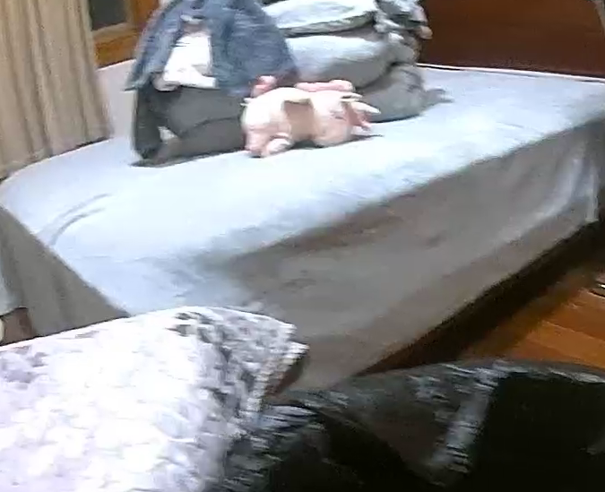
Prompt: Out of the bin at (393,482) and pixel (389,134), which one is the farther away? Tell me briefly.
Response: Pixel (389,134), I'd say.

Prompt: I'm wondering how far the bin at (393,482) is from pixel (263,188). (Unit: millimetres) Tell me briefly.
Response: About 740 mm, straight-line.

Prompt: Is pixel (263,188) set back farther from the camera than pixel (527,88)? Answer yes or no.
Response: no

